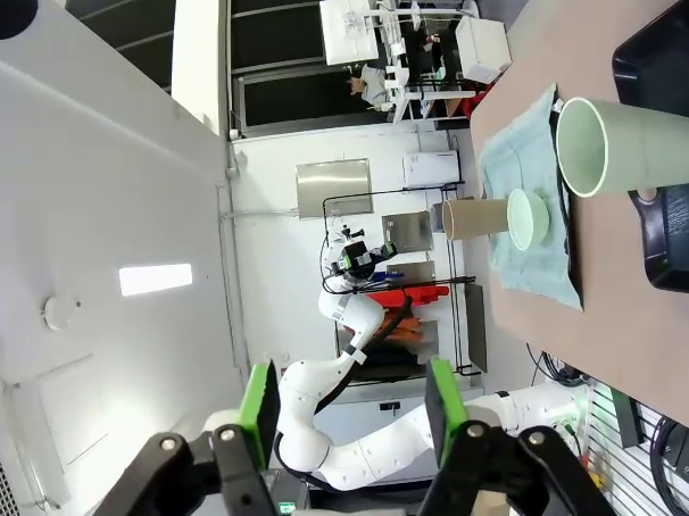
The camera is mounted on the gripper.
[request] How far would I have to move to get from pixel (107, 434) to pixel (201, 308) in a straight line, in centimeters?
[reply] 162 cm
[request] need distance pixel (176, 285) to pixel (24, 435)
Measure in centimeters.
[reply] 183 cm
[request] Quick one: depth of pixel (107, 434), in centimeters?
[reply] 184 cm
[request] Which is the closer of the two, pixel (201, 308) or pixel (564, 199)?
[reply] Pixel (564, 199)
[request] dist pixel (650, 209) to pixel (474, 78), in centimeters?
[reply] 272 cm
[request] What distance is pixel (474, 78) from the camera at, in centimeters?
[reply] 273 cm
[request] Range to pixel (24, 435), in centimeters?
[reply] 125 cm
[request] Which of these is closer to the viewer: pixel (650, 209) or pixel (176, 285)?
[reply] Pixel (650, 209)
